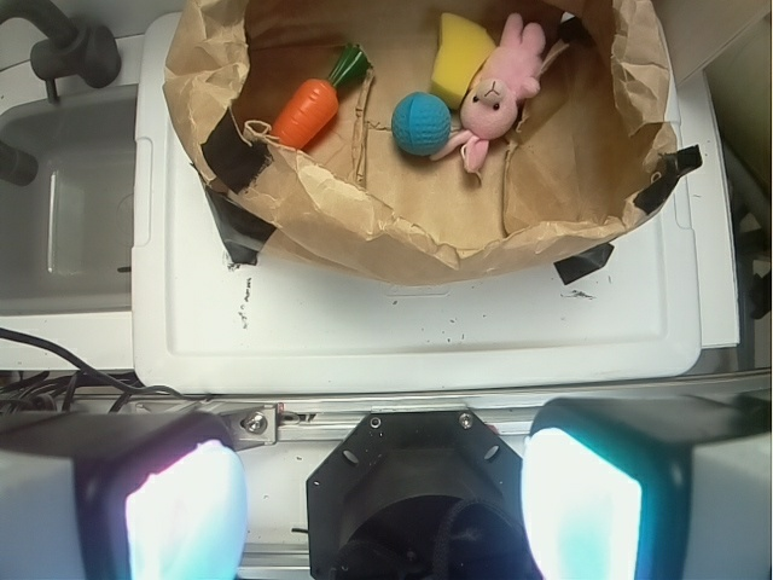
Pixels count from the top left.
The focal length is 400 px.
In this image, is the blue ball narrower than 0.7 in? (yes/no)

no

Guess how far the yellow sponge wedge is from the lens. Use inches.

10.4

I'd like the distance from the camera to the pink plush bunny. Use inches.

10.1

